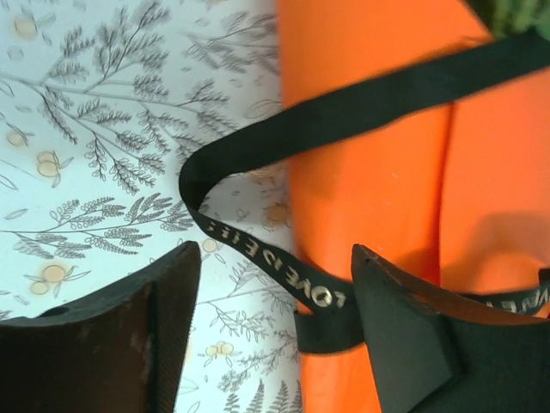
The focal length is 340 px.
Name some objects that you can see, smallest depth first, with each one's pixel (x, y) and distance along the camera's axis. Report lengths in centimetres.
black strap: [369, 104]; 16.6 cm
black strap: [340, 330]; 18.8 cm
orange bag: [456, 196]; 19.9 cm

